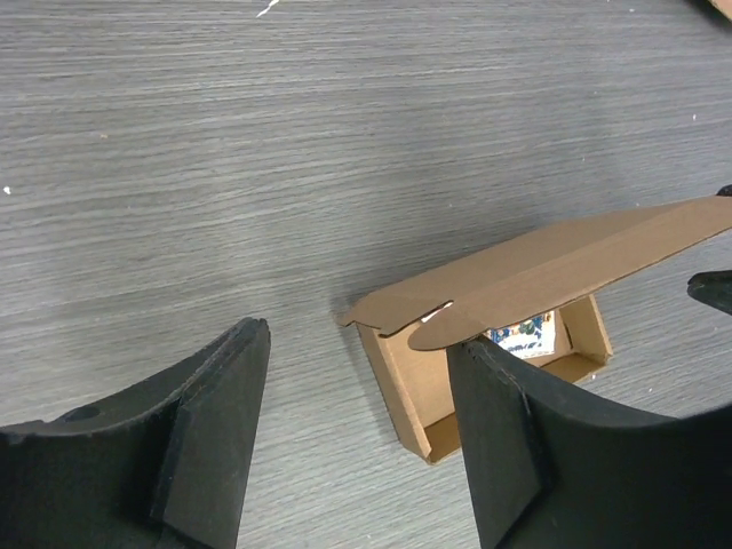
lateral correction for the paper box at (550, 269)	right
